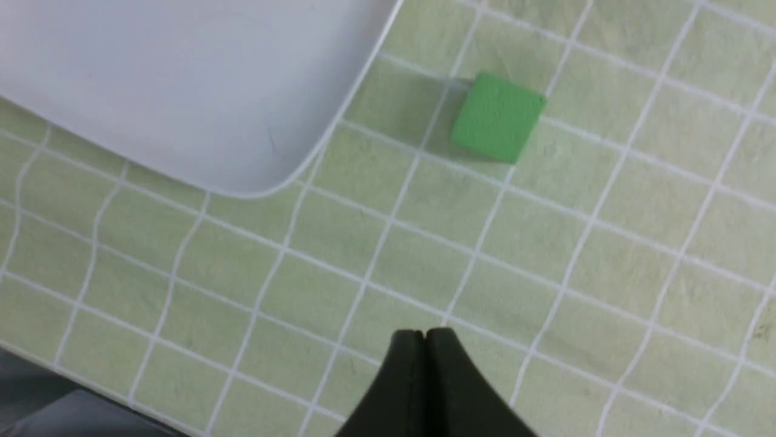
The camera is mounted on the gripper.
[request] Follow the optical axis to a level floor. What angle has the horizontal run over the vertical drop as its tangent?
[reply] 7°
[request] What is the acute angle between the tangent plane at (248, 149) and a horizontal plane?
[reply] 24°
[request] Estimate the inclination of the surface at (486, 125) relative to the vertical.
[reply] 88°
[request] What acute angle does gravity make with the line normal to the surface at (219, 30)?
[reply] 2°
